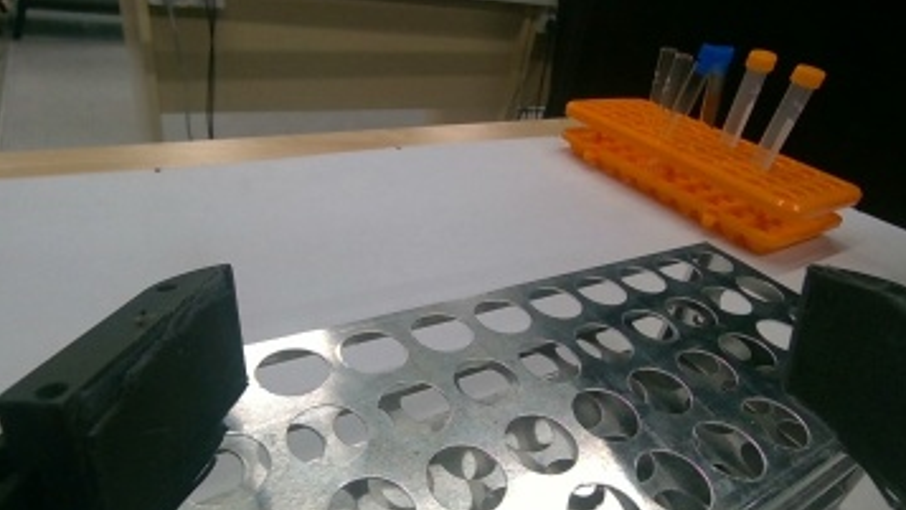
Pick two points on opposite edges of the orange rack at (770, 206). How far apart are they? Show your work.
True size ≈ 23.4 cm
Opposite edges: (581, 127), (828, 227)
Size in the image = √((828 - 581)² + (227 - 127)²) = 266 px
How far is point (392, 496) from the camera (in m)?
0.12
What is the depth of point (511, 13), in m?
1.79
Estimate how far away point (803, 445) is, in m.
0.15
